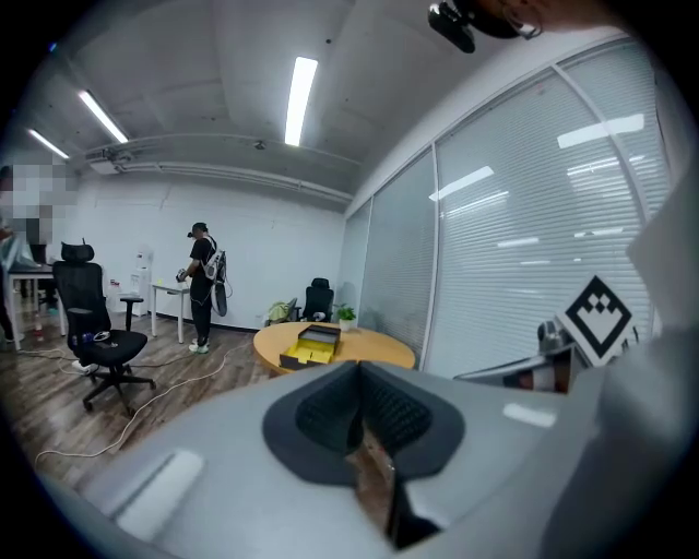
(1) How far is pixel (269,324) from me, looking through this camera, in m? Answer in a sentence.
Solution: Along the camera's viewing axis, pixel (269,324) is 2.39 m out.
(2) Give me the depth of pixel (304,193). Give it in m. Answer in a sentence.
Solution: The range from the camera to pixel (304,193) is 3.10 m.
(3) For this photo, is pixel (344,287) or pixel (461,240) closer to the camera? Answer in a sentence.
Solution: Comparing how far pixel (344,287) and pixel (461,240) are from the camera, the nearer is pixel (461,240).
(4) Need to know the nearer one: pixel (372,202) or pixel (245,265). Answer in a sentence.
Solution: For pixel (372,202) versus pixel (245,265), closer to the camera is pixel (372,202).
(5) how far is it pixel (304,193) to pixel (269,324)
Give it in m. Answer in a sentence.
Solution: Measured in 3D, the distance from pixel (304,193) to pixel (269,324) is 2.59 m.
